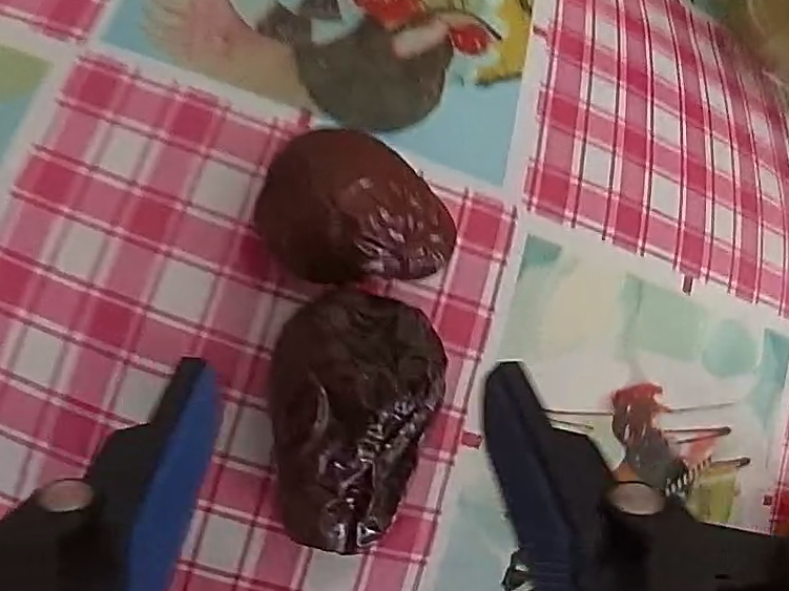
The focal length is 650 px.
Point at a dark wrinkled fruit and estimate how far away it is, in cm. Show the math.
Location: (359, 361)
Endpoints: (269, 399), (420, 442)
Size in pixels = √((420 − 269)² + (442 − 399)²) = 157 px
Actual size ≈ 3.1 cm
Distance from the camera = focal length × actual size ÷ size in pixels = 650 × 3.1 ÷ 157 = 12.8 cm
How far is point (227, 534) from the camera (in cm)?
12.9
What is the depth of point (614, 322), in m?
0.168
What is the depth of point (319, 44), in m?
0.172
